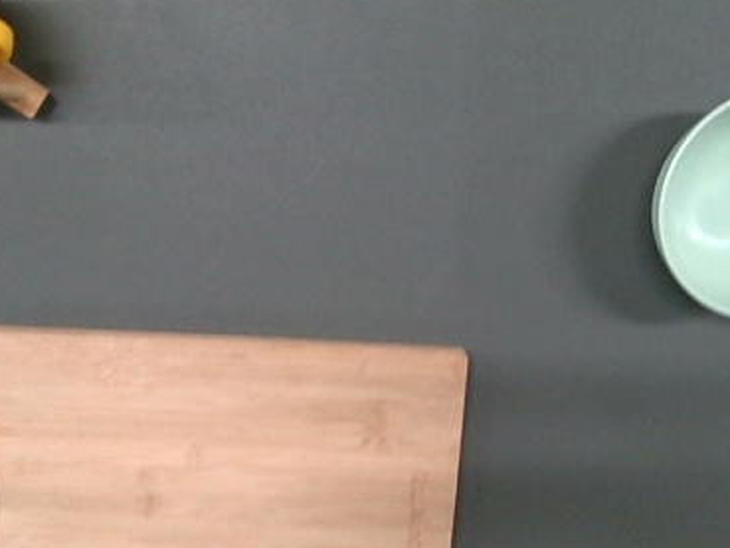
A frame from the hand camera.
Quick one: depth of the spot at <713, 388>? No need to be exact. Reply in plain English. It's 53 centimeters away.
Estimate how far from the lens the spot at <725, 93> is. No need to be exact. Reply in plain English. The camera is 50 centimeters from the spot at <725, 93>.
How long would a straight line from the spot at <713, 388> to the spot at <503, 139> be? No need to be exact. Reply in plain English. About 22 centimeters, straight-line.
From the viewpoint of this shot, is the spot at <133, 345> under 100 centimeters away? Return a boolean. true
Could you work out the distance between the spot at <533, 392> and the spot at <133, 345>? No need to be exact. Reply in plain English. Just about 27 centimeters.
Is distance camera to the spot at <533, 392> smaller than 90 centimeters? Return a boolean. true
What's the camera's distance to the spot at <659, 416>? No need to be exact. Reply in plain English. Close to 53 centimeters.
